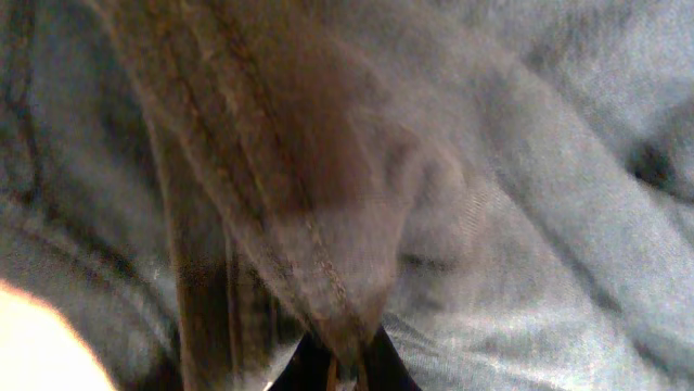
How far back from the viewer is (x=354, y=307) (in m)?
0.093

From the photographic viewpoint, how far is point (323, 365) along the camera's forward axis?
0.062 m

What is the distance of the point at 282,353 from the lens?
0.097 m

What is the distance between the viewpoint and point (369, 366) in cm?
6.2

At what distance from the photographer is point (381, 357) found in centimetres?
6.4

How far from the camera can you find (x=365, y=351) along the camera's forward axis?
0.219ft
